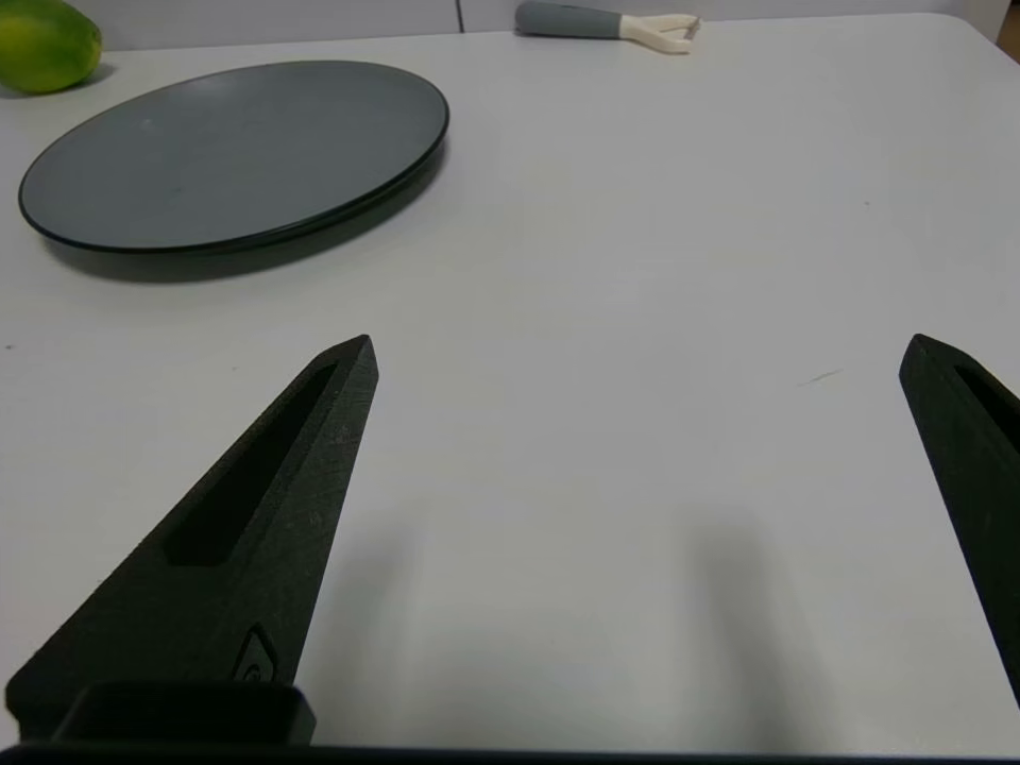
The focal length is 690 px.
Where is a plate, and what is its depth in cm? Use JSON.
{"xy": [232, 154], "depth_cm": 39.5}
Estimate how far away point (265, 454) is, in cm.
9.8
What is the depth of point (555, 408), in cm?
24.6
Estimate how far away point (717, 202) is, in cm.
34.7
